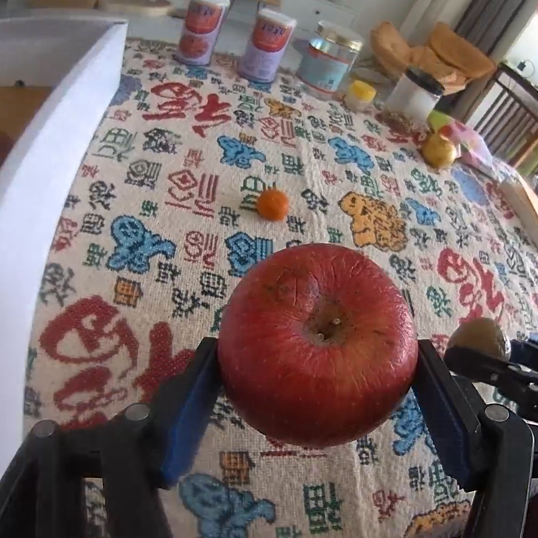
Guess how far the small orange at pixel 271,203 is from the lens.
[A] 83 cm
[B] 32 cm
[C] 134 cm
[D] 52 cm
B

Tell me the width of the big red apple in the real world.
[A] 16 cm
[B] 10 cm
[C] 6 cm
C

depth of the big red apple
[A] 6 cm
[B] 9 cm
B

